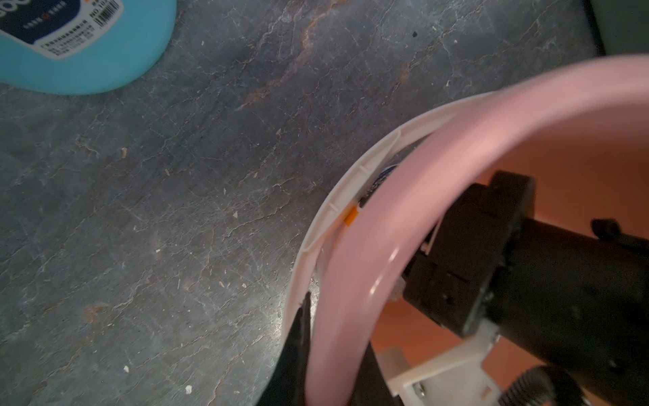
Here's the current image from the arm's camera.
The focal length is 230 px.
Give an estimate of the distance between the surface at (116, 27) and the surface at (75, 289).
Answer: 21.0 centimetres
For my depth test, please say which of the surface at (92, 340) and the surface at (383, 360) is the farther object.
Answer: the surface at (92, 340)
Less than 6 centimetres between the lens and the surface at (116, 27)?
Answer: no
